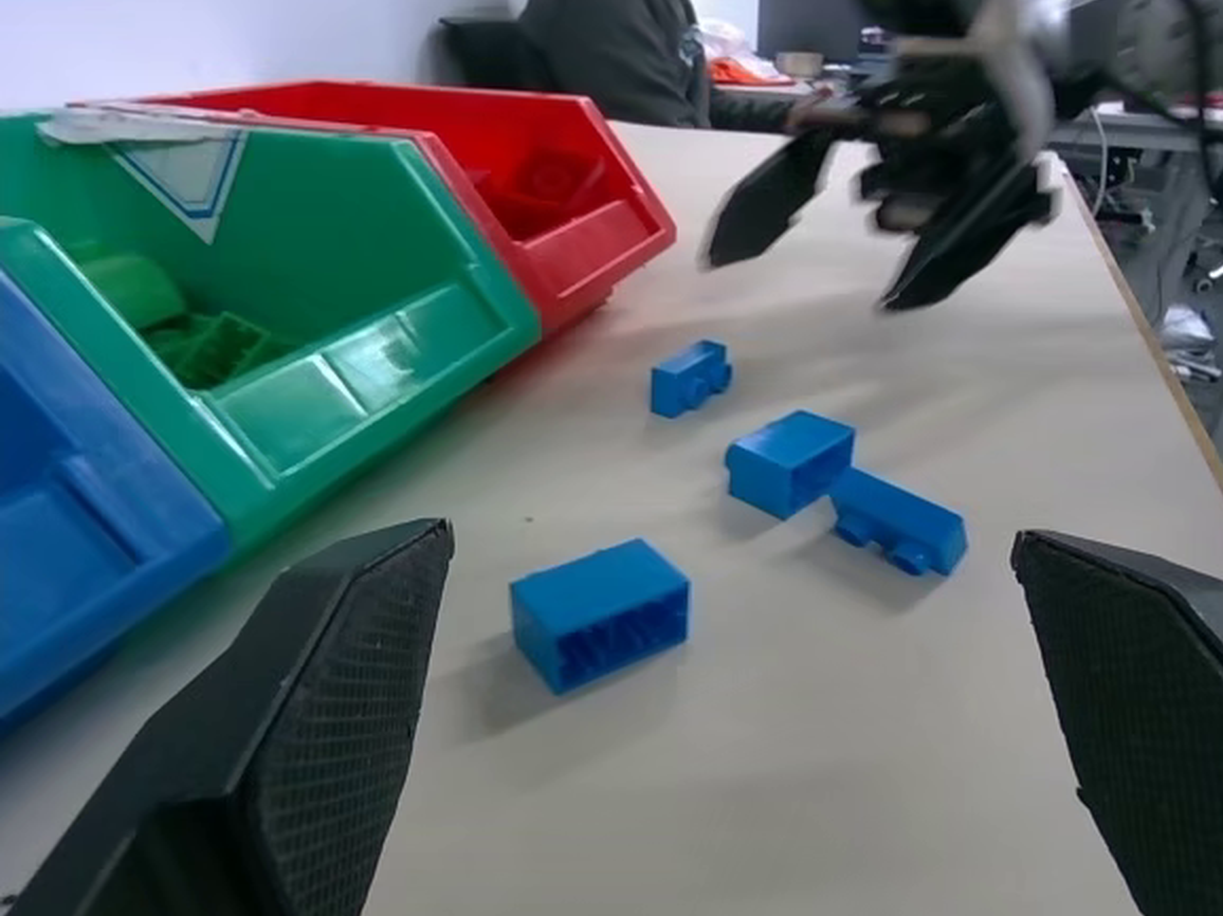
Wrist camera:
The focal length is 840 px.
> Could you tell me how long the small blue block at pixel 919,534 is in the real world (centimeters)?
3.6 cm
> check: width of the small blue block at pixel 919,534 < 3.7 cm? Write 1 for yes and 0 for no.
1
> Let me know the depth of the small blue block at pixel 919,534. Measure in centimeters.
20.4 cm
